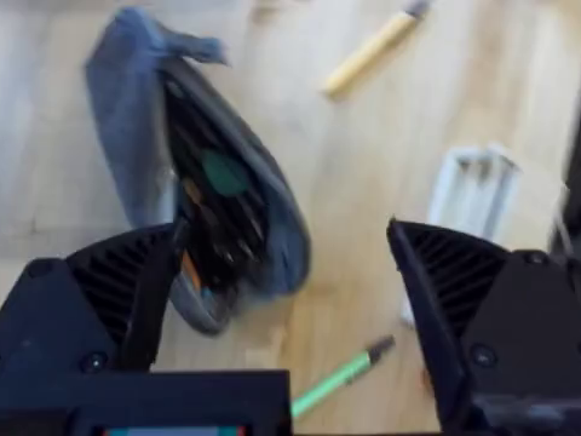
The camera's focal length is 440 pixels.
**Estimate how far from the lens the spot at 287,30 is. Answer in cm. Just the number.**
39.3

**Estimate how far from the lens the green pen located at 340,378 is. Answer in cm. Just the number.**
42.5

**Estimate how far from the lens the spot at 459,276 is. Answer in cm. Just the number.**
14.5

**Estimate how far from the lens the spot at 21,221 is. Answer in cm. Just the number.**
32.2

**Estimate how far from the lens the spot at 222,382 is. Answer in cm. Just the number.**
10.0

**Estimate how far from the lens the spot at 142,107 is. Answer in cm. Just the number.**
27.3

